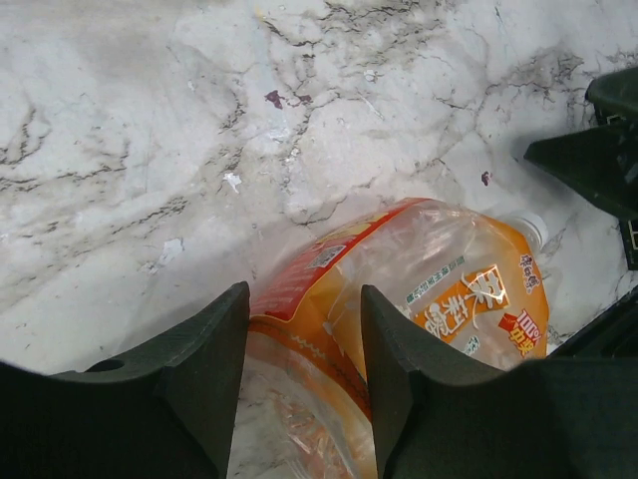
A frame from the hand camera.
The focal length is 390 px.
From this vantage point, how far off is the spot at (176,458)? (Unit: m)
0.074 meters.
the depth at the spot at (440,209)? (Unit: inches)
7.0 inches.
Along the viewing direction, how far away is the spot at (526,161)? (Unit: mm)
283 millimeters.
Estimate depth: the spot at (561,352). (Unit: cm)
29.5 centimeters.
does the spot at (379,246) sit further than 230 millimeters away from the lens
No.
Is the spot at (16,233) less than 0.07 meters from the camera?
No.
